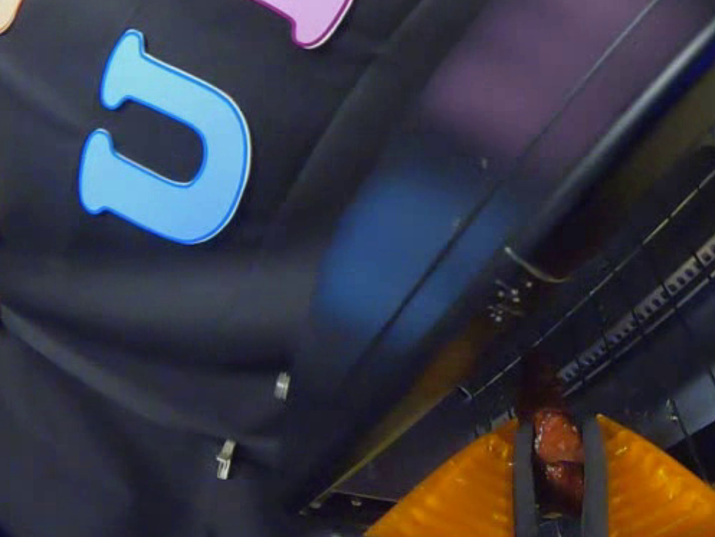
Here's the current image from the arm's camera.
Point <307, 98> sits 57.7 cm from the camera.
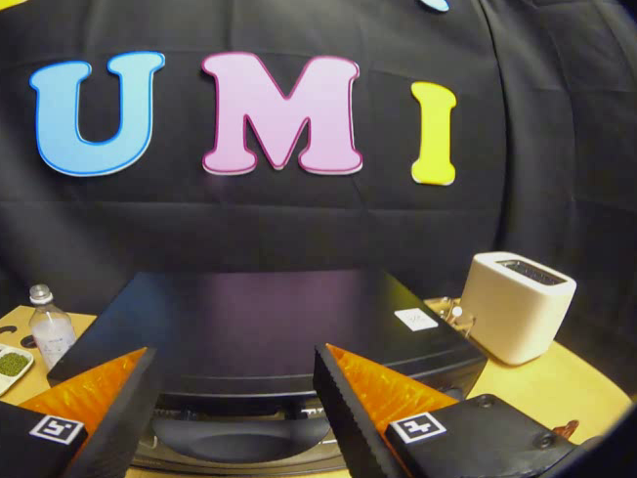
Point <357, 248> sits 75.3 cm from the camera.
